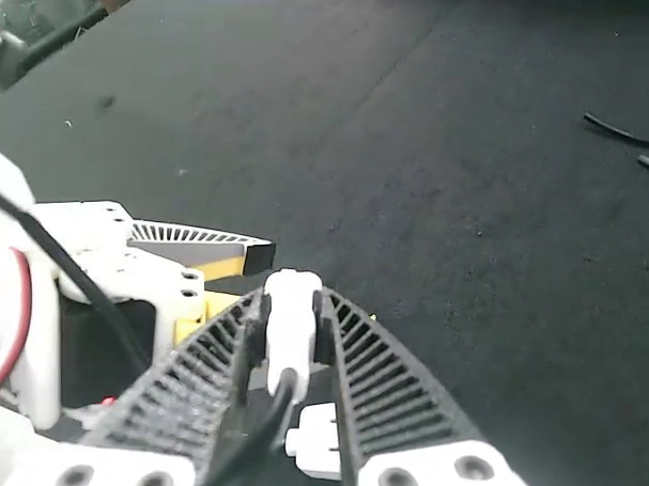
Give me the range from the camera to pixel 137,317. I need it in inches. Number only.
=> 5.5
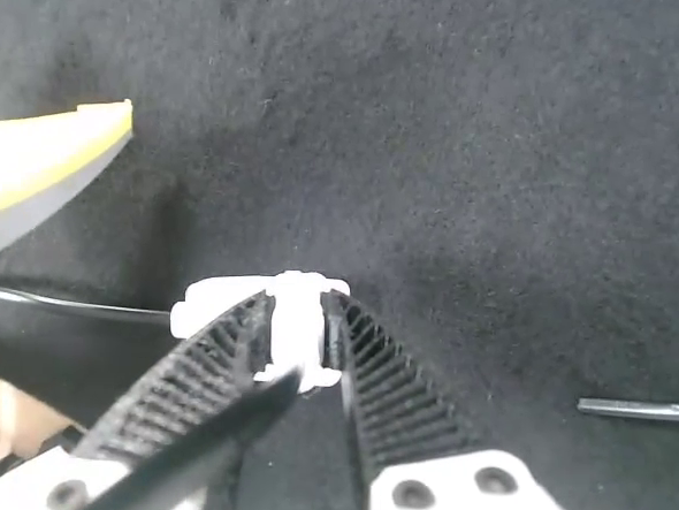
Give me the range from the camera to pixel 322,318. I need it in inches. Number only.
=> 5.0
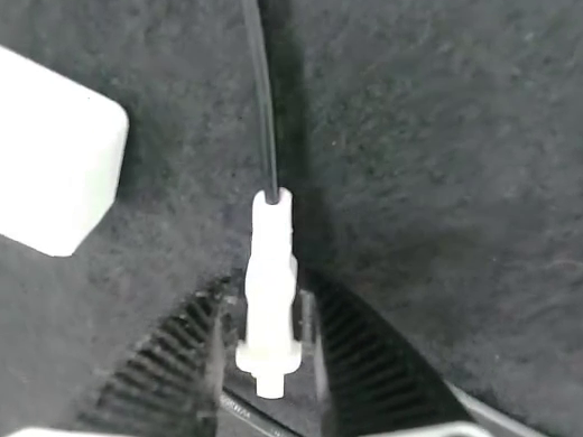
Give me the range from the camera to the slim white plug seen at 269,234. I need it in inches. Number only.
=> 4.2
